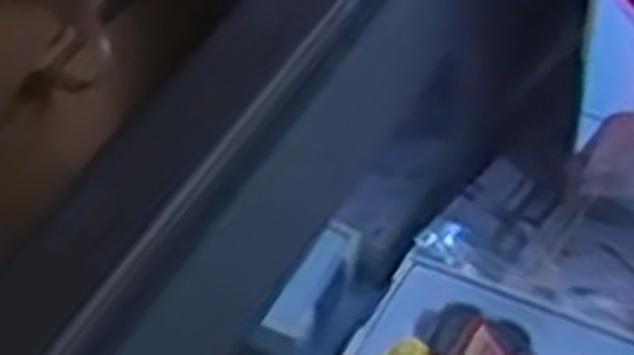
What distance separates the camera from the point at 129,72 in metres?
1.23

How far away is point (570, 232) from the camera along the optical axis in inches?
30.65

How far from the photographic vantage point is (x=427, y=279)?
0.71 metres

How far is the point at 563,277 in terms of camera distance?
0.74 m

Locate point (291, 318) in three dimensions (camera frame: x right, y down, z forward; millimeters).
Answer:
(-12, 68, 691)

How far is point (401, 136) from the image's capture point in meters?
0.80

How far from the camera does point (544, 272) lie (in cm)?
74.8

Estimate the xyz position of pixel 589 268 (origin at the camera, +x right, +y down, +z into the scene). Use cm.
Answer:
(14.4, 4.8, 75.1)

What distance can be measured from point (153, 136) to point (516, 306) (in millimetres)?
219

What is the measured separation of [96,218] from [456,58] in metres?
0.28

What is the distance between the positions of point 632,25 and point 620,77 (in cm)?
4.2

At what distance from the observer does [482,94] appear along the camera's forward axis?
0.82 metres

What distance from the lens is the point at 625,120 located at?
2.566ft

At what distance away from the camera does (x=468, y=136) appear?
81.8cm

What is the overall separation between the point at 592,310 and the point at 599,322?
0.01 meters

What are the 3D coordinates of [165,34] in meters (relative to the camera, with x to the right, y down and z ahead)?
(-0.129, -0.122, 1.208)

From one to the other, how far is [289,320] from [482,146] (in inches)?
7.50
